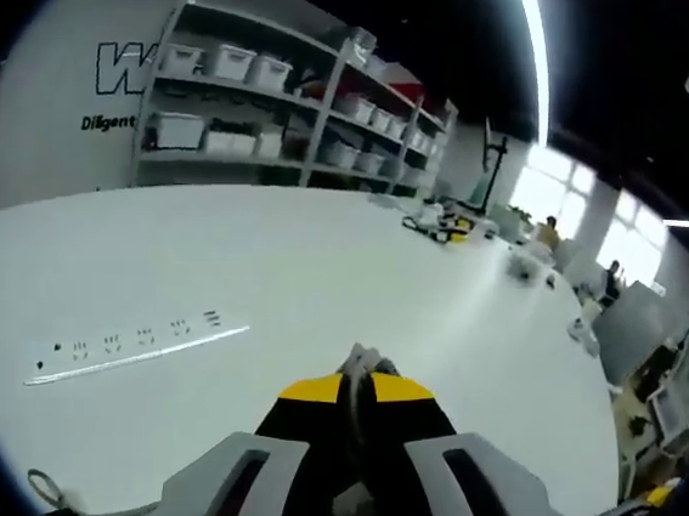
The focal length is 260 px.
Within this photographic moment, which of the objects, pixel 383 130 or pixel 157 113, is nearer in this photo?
pixel 157 113

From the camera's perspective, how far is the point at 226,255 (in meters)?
0.392

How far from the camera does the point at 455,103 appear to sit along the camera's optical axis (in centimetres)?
458.7

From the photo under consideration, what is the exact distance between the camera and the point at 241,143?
212.0 centimetres

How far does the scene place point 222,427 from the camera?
0.510ft

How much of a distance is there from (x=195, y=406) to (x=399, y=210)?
1108mm

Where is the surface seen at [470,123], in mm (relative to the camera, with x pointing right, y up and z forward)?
(2907, 3145, 4862)

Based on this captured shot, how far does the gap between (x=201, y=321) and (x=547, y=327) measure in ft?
2.310

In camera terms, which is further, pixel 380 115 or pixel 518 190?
pixel 518 190

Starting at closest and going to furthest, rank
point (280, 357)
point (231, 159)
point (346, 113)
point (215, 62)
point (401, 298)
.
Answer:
point (280, 357)
point (401, 298)
point (215, 62)
point (231, 159)
point (346, 113)

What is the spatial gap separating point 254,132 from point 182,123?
3.216 feet

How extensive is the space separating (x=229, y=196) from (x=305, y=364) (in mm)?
589

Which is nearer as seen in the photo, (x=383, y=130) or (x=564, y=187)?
(x=383, y=130)

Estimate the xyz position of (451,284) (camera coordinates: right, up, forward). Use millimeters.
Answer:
(240, -60, 542)

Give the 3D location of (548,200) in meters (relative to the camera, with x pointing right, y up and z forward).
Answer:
(4.132, 1.176, 3.922)

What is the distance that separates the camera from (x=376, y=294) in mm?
418

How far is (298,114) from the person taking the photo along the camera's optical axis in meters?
2.775

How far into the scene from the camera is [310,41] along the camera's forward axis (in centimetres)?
164.6

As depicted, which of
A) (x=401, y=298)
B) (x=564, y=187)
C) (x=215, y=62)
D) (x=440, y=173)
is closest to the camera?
(x=401, y=298)

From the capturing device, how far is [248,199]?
0.688m

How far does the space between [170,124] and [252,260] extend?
1916 millimetres

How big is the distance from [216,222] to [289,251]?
0.590ft

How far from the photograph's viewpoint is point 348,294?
0.394 meters
